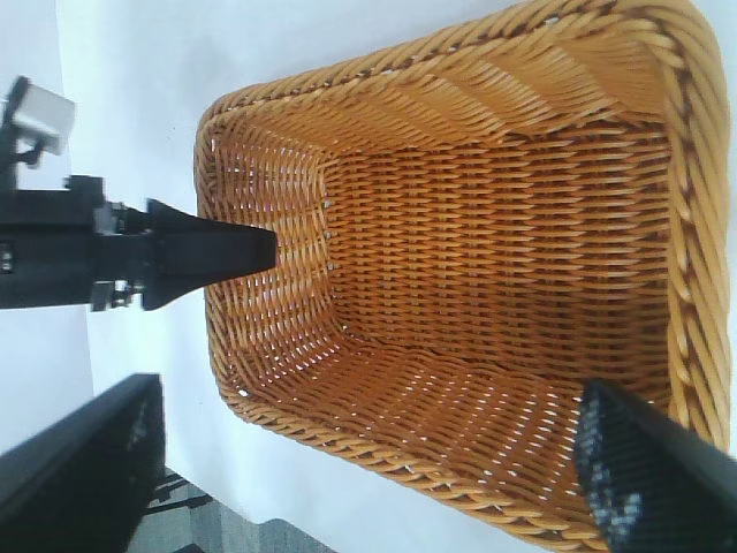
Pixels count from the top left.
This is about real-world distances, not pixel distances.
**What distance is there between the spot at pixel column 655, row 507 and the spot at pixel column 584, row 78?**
0.179m

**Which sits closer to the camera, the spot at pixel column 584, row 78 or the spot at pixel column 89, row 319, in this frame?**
the spot at pixel column 584, row 78

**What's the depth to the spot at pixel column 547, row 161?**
0.286m

